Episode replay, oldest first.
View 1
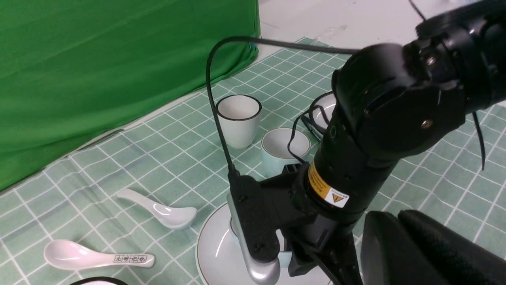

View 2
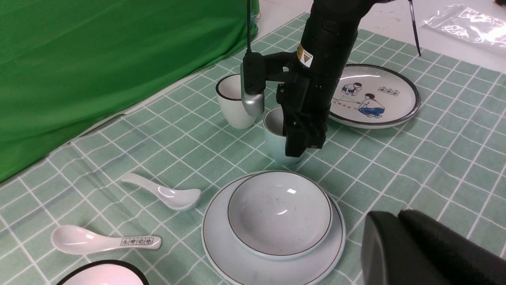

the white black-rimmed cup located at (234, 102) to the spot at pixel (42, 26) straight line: 29.6 centimeters
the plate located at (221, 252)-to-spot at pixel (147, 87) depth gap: 25.6 centimeters
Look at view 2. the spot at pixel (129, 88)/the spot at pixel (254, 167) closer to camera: the spot at pixel (254, 167)
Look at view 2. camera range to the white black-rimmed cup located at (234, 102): 55.7 centimeters
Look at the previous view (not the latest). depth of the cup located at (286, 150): 62.5 centimeters
